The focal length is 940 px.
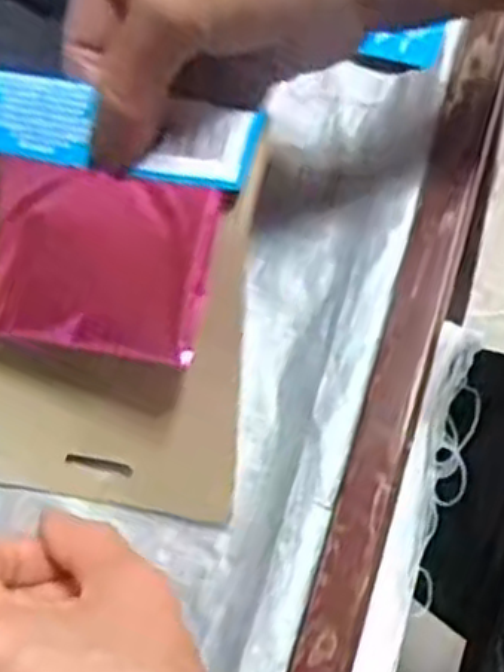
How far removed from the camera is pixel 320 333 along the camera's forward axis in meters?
0.385

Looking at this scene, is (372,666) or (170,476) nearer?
(170,476)

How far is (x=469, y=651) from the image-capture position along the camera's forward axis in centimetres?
56.9

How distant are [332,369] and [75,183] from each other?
0.377 ft

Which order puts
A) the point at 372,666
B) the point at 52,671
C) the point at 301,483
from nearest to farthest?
1. the point at 52,671
2. the point at 301,483
3. the point at 372,666

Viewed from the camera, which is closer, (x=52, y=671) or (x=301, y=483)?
(x=52, y=671)

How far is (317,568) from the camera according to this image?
1.134 feet

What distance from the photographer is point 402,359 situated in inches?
14.51

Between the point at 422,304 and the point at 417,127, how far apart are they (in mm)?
79

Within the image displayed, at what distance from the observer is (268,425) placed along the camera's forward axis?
37.7cm

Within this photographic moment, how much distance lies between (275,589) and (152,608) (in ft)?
0.178

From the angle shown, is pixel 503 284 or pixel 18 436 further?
pixel 503 284

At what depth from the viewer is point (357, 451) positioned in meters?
0.356

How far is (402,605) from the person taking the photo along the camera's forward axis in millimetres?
545

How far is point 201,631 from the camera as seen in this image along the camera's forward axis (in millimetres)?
352

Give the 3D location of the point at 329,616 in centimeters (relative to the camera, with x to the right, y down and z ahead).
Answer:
(2.8, 10.3, 33.6)

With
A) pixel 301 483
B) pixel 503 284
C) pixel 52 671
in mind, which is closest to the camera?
pixel 52 671

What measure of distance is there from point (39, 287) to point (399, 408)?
141 mm

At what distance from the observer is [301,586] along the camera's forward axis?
0.344 m

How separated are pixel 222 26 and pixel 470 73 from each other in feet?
0.452

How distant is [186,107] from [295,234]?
77 millimetres

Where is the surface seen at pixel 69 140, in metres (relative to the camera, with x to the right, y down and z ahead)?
(-0.063, -0.067, 0.366)

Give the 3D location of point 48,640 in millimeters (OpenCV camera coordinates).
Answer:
(-63, 93, 288)
